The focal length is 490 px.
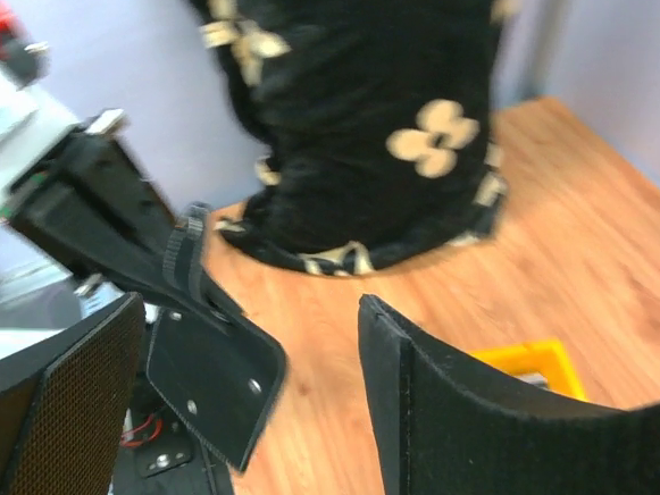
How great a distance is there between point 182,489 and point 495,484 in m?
0.593

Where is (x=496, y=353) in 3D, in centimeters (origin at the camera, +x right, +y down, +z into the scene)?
(18.7, 12.0, 58.1)

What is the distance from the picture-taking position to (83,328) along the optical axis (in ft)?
0.339

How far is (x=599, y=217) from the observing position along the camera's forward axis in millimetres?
748

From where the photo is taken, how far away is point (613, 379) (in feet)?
2.008

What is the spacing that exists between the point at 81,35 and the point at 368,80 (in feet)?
1.147

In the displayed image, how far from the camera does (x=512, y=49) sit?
84.0cm

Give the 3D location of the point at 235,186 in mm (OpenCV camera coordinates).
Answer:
(-162, -104, 822)

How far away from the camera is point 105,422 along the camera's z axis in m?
0.108

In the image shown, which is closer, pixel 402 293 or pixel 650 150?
pixel 402 293

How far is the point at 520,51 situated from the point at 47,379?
3.024ft

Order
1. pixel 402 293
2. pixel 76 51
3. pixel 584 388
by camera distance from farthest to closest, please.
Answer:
pixel 402 293 → pixel 584 388 → pixel 76 51

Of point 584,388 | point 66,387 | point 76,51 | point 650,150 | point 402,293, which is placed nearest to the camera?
point 66,387

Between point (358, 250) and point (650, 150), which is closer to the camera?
point (358, 250)

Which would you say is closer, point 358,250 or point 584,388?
point 584,388

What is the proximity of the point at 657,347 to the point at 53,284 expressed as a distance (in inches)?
33.40

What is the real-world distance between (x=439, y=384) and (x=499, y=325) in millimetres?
615

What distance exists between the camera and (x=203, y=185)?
799 mm

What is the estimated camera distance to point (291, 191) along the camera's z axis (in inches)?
25.95

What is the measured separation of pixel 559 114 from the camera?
879 millimetres

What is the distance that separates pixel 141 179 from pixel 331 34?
0.298 m

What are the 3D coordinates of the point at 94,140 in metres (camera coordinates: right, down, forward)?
(-0.113, -0.052, 0.222)

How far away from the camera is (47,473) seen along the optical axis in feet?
0.261
